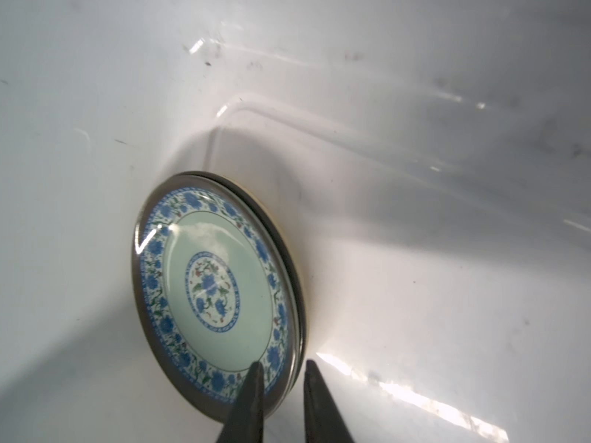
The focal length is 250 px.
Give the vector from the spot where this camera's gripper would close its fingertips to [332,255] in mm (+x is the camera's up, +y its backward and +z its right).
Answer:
(37, -42, 27)

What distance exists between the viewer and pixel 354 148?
120 mm

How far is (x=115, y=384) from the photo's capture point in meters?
0.18

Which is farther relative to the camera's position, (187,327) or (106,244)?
(187,327)

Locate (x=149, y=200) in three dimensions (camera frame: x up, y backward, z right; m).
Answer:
(0.013, -0.162, -0.098)

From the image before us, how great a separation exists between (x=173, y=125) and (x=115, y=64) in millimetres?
39

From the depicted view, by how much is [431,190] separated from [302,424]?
15.7 cm

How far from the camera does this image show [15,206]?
11.2cm

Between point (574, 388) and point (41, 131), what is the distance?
0.24 metres

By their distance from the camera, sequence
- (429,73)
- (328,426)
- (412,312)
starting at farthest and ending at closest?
(412,312) → (429,73) → (328,426)

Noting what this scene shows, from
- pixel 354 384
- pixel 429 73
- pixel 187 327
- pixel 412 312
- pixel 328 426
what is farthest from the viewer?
pixel 187 327

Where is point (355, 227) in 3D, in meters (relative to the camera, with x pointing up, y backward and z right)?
(-0.003, -0.125, 0.029)

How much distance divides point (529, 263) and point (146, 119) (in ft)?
0.62

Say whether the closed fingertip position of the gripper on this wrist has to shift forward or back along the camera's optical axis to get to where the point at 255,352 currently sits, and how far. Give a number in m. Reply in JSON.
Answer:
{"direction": "forward", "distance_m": 0.059}

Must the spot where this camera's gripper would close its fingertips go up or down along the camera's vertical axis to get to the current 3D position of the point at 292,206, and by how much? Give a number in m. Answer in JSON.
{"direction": "up", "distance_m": 0.061}

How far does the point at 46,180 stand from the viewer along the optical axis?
0.12 m

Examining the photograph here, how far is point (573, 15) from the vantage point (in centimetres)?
7.9

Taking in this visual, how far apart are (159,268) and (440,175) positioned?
18.0 cm

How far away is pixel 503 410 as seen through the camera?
107 mm

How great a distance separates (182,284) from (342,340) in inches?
4.53

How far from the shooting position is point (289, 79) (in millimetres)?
128

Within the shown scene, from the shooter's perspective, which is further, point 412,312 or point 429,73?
point 412,312

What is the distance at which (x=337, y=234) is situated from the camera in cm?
13.1

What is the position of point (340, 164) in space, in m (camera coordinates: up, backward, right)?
(0.026, -0.124, 0.021)

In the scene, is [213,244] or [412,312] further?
[213,244]

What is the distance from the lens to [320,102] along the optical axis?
0.404 feet

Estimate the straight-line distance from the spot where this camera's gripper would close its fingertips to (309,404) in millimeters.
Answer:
23
